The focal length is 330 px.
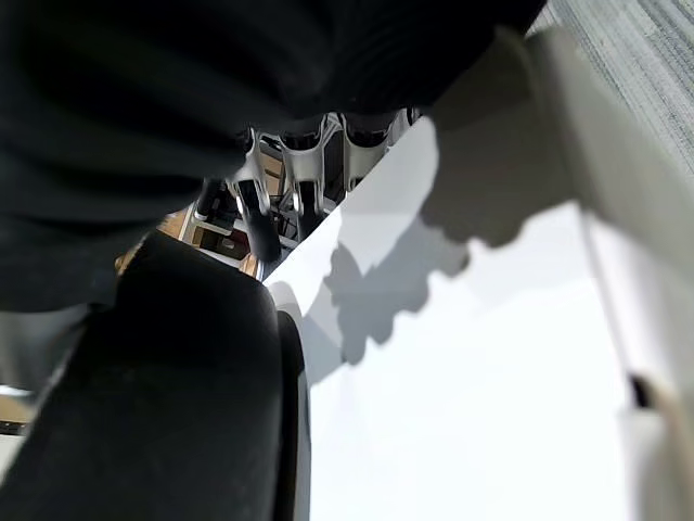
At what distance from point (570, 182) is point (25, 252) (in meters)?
0.07

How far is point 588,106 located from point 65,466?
95 mm

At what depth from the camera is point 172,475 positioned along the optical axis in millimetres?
44

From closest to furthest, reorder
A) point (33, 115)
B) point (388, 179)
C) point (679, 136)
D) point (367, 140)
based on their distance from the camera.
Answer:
1. point (33, 115)
2. point (388, 179)
3. point (367, 140)
4. point (679, 136)

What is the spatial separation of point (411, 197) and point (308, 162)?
0.282 feet

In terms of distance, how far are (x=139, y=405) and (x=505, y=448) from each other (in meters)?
0.05

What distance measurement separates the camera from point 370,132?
0.11 meters

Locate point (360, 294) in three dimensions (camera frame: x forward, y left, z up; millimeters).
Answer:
(64, -5, -4)

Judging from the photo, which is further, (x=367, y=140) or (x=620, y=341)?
(x=367, y=140)

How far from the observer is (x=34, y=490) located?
0.04m

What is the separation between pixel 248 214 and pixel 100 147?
4.48 inches

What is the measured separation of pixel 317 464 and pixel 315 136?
0.10 m

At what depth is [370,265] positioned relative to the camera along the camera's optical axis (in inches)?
2.53

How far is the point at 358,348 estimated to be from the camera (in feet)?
0.20

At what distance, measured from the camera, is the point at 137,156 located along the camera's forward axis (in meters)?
0.04

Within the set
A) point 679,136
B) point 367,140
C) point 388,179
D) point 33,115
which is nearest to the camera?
point 33,115

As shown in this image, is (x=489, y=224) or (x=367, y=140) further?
(x=367, y=140)

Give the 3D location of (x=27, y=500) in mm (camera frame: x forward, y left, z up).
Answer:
(41, 40, -30)

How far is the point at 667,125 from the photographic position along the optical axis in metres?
0.52

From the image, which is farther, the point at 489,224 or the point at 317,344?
the point at 317,344

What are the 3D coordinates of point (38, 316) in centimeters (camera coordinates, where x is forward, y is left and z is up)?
(4.8, 4.4, -0.6)

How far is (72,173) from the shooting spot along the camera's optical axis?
0.117ft

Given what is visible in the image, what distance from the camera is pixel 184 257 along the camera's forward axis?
7.6cm
